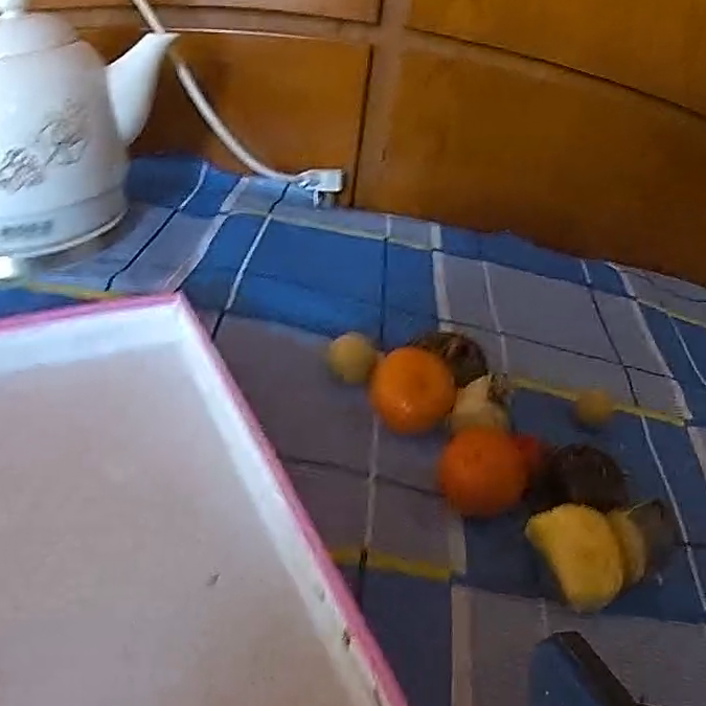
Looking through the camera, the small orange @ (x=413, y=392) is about 11.7in away.
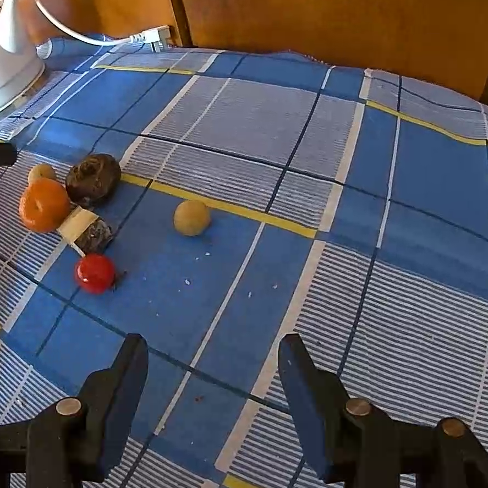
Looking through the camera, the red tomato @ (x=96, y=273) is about 7.9in away.
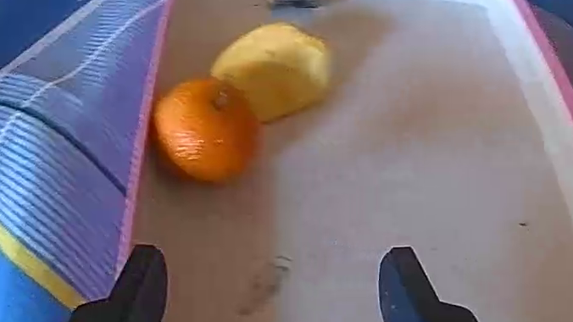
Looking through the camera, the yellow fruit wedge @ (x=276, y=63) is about 8.5in away.
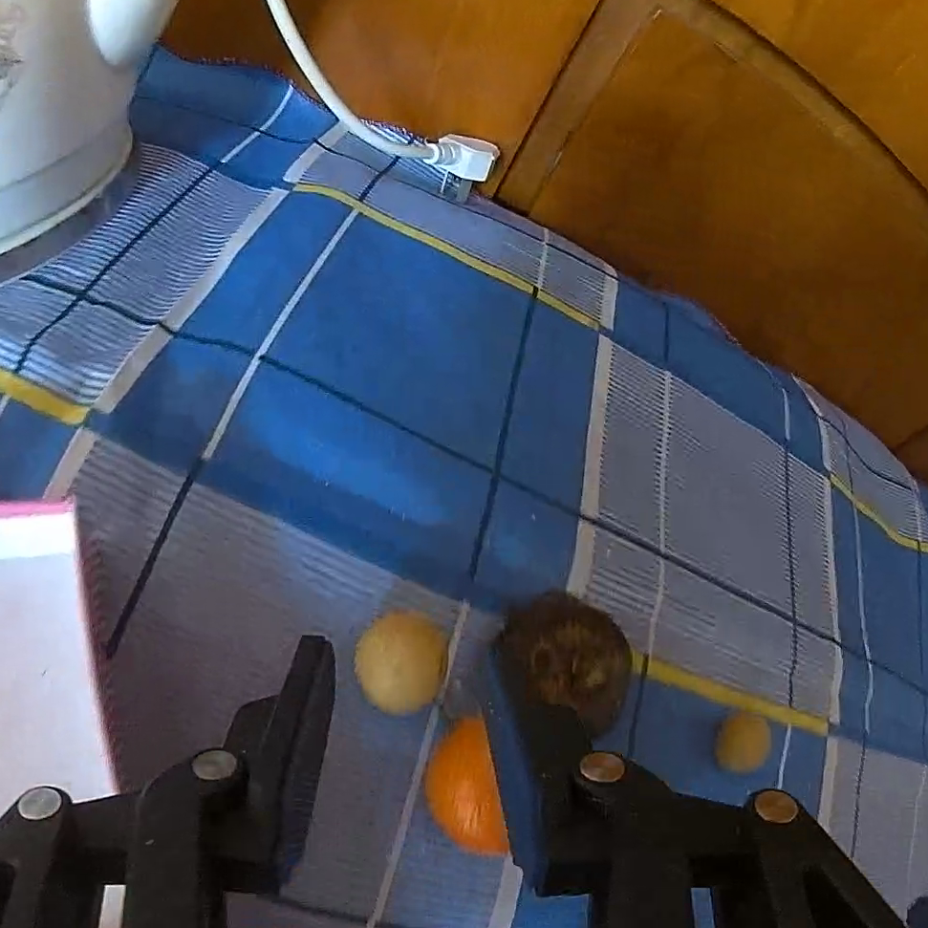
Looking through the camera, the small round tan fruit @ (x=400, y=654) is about 6.0in away.
